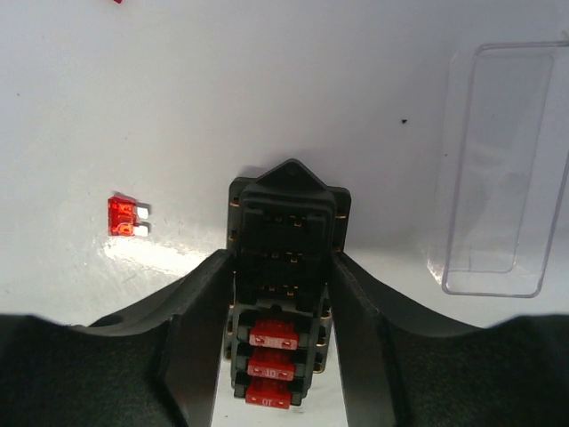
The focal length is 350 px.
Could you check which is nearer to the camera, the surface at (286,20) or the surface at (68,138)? The surface at (286,20)
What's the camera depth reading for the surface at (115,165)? 6.3 inches
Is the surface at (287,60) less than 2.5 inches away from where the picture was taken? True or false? False
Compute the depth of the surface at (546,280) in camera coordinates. 6.1 inches
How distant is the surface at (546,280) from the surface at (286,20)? 6.2 inches
